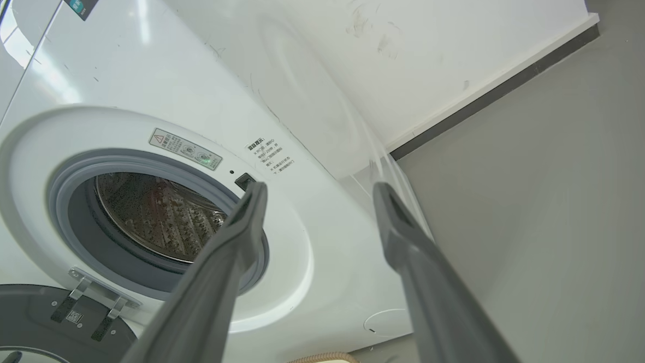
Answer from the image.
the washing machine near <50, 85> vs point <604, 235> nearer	The washing machine near <50, 85>.
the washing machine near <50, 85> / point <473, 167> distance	0.855 m.
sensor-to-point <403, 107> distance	0.880 m.
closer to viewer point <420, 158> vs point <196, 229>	Point <196, 229>.
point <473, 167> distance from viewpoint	0.746 m.
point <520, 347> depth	0.435 m.
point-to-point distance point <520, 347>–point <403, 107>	0.685 m.
